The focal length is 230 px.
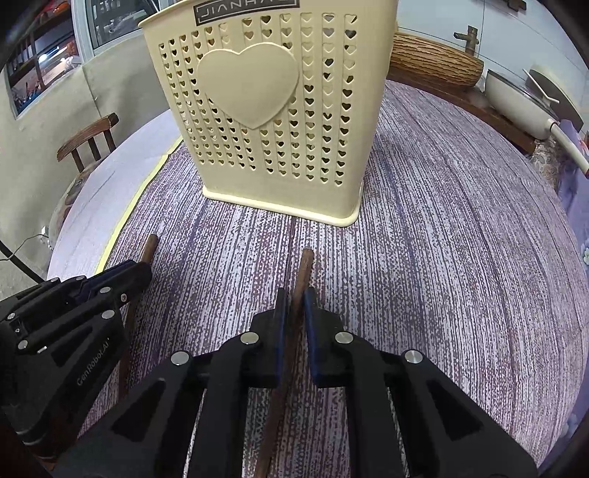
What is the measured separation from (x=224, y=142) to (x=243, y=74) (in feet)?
0.174

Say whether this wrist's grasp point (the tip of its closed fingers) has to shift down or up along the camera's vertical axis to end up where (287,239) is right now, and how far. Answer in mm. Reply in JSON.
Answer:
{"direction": "up", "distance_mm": 35}

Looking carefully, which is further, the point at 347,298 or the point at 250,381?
the point at 347,298

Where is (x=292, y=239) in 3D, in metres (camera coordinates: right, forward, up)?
(-0.002, 0.153, -0.001)

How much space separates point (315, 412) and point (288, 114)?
152 millimetres

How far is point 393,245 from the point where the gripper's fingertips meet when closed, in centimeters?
7.5

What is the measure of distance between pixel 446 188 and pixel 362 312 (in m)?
0.153

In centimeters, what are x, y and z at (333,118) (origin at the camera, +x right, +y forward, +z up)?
(1.8, 9.6, 5.7)

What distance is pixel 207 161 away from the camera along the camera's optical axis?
0.151 meters

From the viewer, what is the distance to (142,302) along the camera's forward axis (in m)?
0.126

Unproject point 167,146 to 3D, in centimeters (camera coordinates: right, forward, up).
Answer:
(-16.9, 24.7, 12.0)

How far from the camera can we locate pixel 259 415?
8.9cm

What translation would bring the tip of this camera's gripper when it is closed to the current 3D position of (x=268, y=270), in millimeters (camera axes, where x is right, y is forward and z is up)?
(-18, 10, 16)

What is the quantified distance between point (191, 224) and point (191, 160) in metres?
0.097

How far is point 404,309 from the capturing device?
0.120 metres

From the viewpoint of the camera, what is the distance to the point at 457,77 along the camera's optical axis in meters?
0.400

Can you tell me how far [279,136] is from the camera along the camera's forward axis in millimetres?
116

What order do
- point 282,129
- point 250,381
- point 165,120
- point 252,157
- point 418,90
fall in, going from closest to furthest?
point 250,381 → point 282,129 → point 252,157 → point 165,120 → point 418,90

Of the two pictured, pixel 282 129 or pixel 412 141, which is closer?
pixel 282 129

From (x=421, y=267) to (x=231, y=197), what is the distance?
0.493 feet

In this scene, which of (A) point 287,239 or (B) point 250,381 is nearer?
(B) point 250,381

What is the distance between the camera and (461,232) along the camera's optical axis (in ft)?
0.493

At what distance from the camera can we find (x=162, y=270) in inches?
5.56

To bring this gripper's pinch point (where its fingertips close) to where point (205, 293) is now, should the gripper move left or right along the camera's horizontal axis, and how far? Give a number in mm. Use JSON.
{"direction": "left", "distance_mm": 58}

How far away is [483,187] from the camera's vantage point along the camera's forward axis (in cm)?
18.5

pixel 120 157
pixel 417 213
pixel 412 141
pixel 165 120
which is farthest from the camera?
pixel 165 120

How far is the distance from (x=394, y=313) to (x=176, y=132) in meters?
0.336
